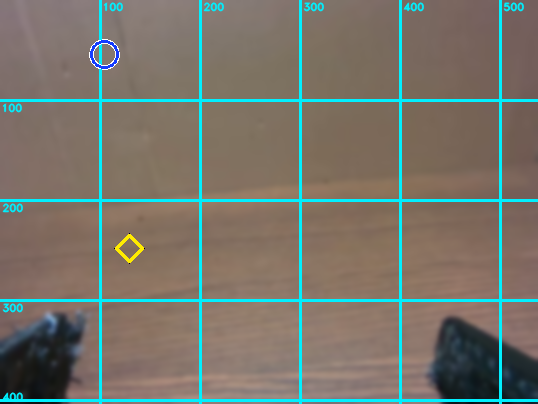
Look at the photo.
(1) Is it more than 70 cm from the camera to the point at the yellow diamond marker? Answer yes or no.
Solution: no
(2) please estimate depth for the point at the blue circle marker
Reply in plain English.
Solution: The point at the blue circle marker sits about 54.0 cm away.
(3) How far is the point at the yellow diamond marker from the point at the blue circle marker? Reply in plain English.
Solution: Somewhere around 29.6 cm.
